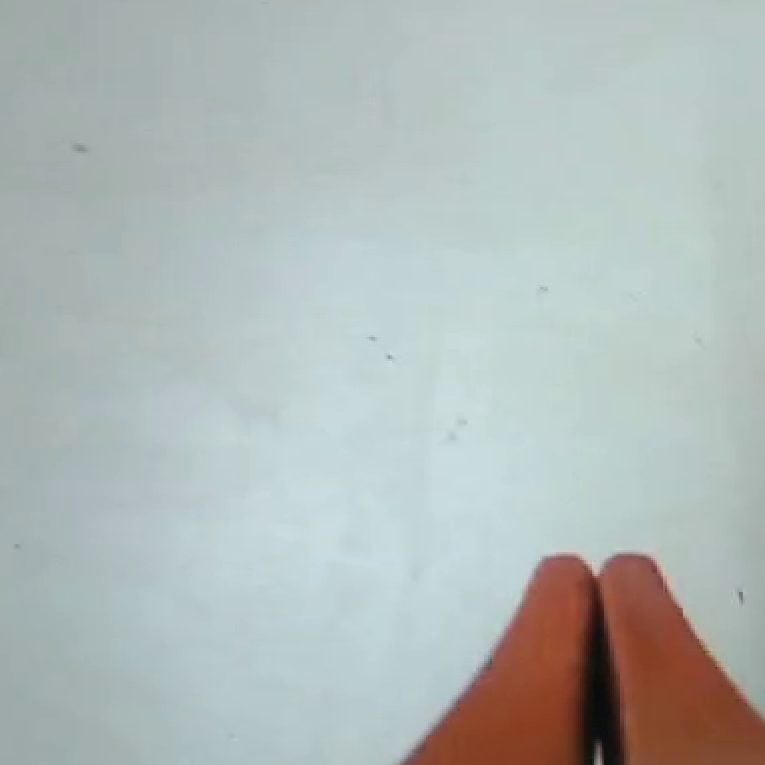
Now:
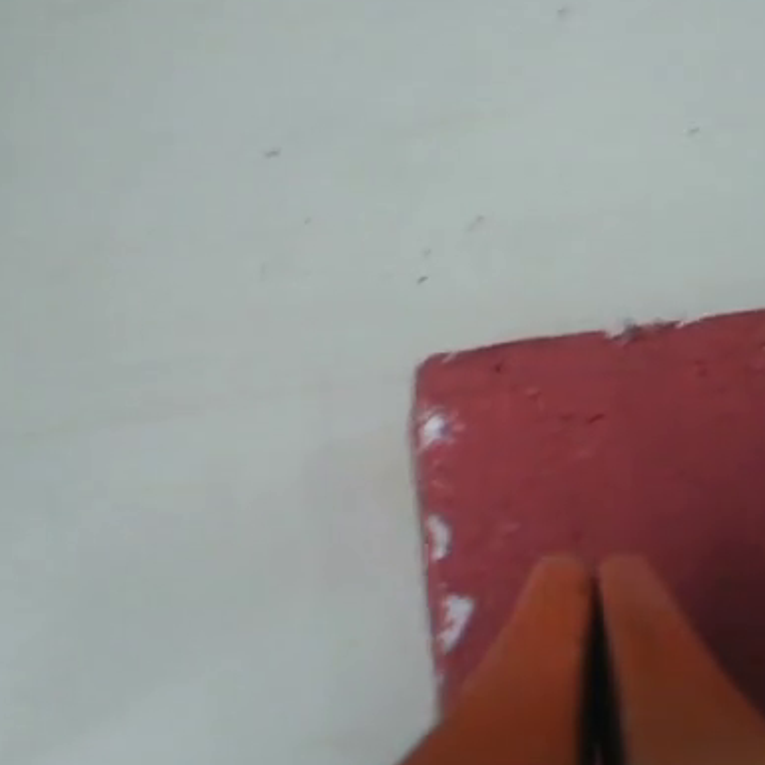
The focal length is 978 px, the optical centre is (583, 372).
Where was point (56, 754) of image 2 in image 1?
[590, 79]
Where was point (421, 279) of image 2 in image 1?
out of view
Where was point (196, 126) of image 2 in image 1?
out of view
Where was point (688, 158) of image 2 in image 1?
out of view
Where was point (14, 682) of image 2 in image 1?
[562, 25]
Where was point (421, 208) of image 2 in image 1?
out of view
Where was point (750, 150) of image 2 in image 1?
out of view
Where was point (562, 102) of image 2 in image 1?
out of view
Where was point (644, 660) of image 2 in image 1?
on the gripper
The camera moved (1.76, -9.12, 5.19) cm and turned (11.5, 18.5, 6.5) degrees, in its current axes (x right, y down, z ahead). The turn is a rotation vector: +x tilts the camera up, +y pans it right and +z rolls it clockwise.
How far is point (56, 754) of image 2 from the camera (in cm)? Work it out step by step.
Same point in image 1: (590, 79)
Lens distortion: small
Without the rotation = (590, 79) rotated by (-11.5, -18.5, -6.5) degrees = (246, 294)
Shift in y = 294 - 754 = -460 px
Pixels from centre = 294 - 372 = -78 px
Depth = (focal length · move down - pixels from centre · move ahead) / shift = (978 · (-9.12) - (-78) · 5.19) / (-460) = (-8919.36 - (-404.82)) / (-460) = -8514.54 / (-460) = 18.5 cm
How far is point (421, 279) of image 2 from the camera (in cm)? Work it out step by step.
Same point in image 1: out of view, so can't triangulate
Depth ≈ 23.4 cm
